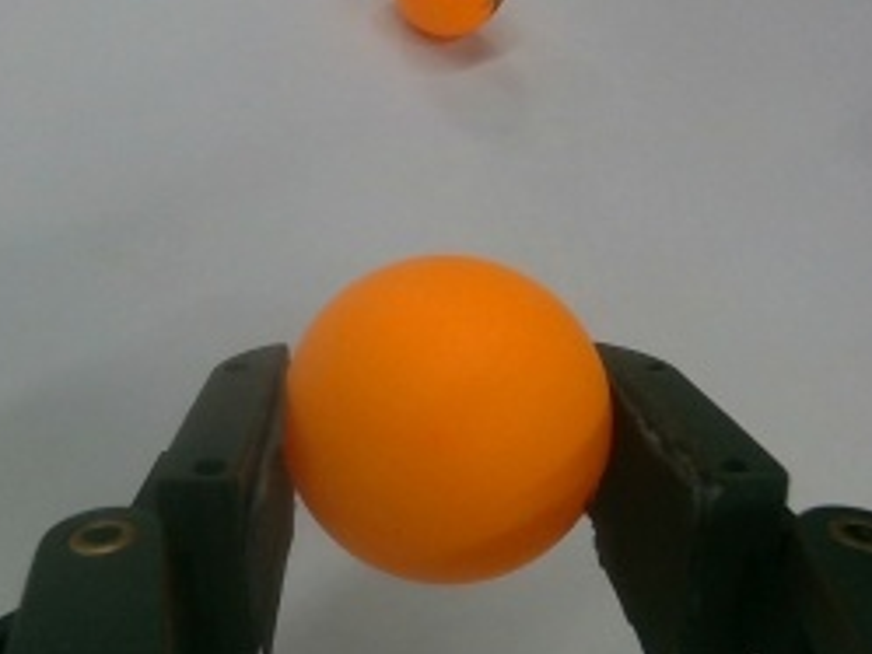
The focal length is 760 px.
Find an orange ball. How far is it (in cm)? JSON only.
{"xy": [450, 389], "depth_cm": 7.0}
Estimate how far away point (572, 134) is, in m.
0.26
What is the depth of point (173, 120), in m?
0.22
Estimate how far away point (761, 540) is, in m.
0.07
